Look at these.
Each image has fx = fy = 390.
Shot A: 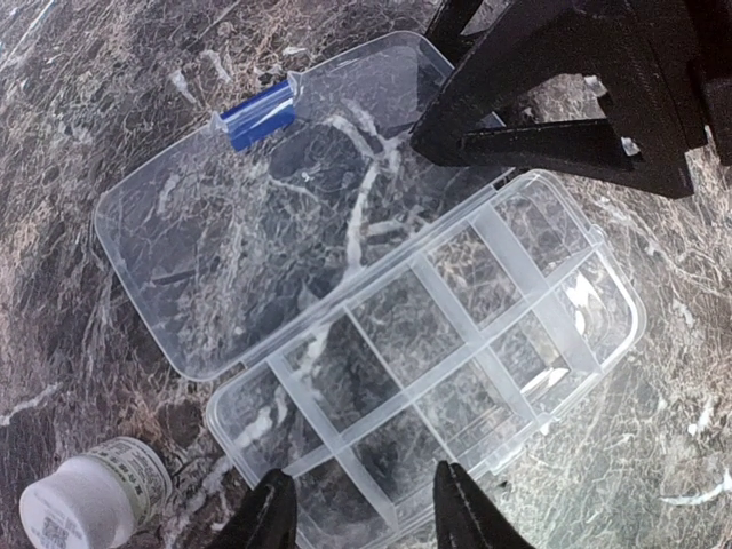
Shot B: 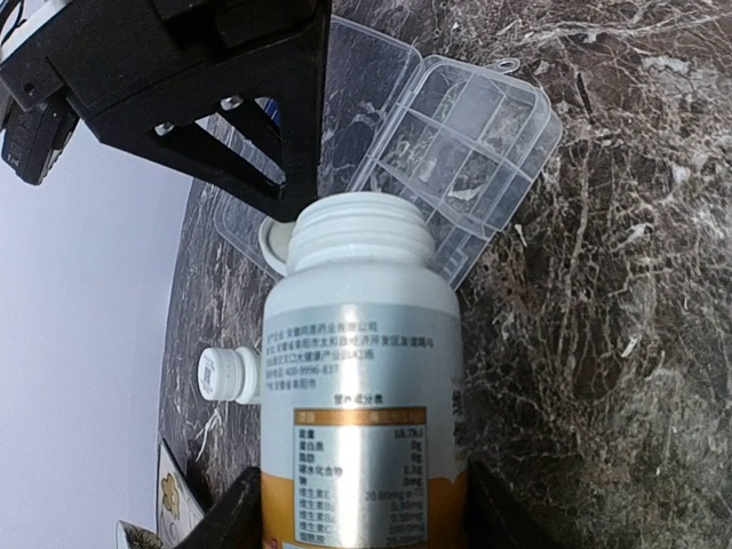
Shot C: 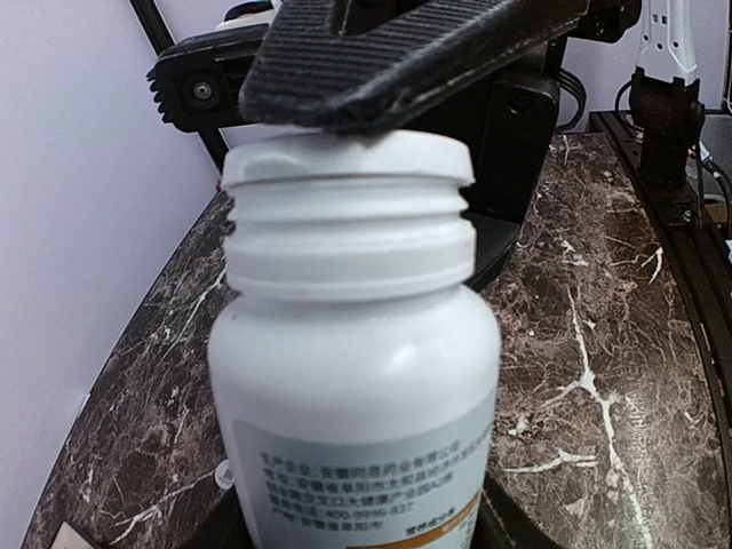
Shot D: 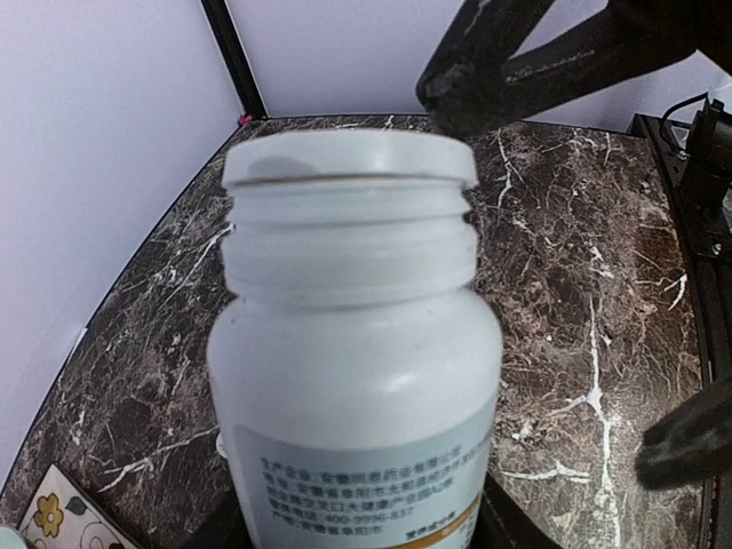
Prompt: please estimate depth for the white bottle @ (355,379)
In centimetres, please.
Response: In this image, the depth of the white bottle @ (355,379) is roughly 4.8 cm.

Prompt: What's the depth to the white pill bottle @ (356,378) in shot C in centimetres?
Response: By my estimate, the white pill bottle @ (356,378) in shot C is 4.8 cm from the camera.

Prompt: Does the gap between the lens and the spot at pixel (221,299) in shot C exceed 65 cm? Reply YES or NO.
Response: NO.

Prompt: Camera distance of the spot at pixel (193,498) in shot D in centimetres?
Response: The z-distance from the camera to the spot at pixel (193,498) in shot D is 28.9 cm.

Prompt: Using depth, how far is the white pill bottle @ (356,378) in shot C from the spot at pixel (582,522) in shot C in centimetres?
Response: The actual distance between the white pill bottle @ (356,378) in shot C and the spot at pixel (582,522) in shot C is close to 26.9 cm.

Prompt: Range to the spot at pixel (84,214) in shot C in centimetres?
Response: The spot at pixel (84,214) in shot C lies at roughly 49.1 cm from the camera.

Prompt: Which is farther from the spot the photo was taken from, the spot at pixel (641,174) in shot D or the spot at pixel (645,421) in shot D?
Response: Between the spot at pixel (645,421) in shot D and the spot at pixel (641,174) in shot D, the one that lies farther from the camera is the spot at pixel (641,174) in shot D.

